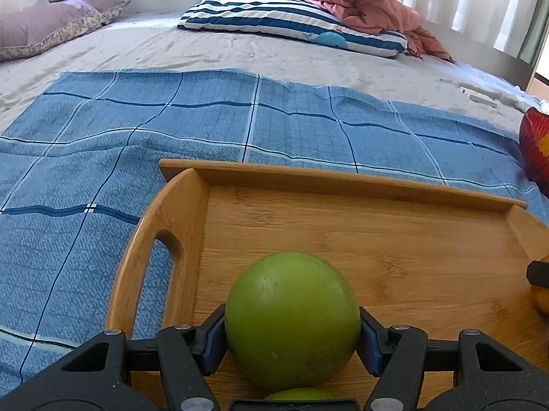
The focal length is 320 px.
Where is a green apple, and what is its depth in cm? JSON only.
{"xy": [292, 319], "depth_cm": 10.8}
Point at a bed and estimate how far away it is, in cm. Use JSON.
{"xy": [166, 48], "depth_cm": 60.9}
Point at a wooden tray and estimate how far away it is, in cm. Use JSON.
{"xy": [382, 239], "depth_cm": 23.8}
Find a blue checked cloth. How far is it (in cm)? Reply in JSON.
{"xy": [79, 169], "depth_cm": 23.7}
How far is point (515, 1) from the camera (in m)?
1.052
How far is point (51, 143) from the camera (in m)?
0.260
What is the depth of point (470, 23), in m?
1.192
